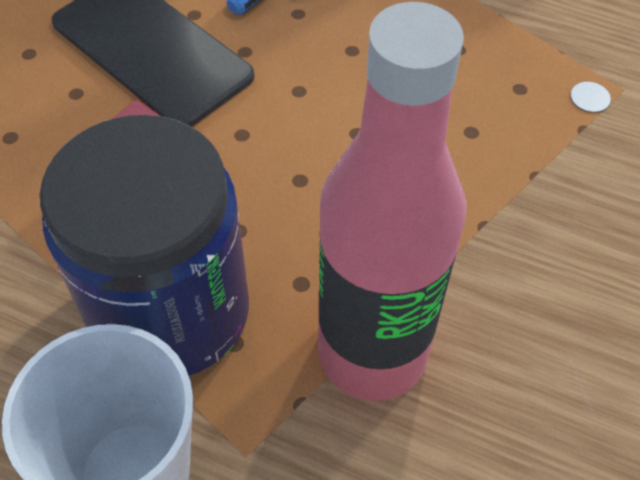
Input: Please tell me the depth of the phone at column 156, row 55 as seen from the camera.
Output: 57.7 centimeters
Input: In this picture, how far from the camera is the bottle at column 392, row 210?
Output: 32.2 centimeters
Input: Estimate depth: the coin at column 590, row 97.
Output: 56.8 centimeters
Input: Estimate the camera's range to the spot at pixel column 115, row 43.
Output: 58.2 centimeters
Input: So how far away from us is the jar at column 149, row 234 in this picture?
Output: 36.6 centimeters
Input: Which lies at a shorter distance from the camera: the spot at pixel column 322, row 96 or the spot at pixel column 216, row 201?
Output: the spot at pixel column 216, row 201
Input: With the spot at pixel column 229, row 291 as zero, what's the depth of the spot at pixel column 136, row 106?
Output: 8.5 centimeters
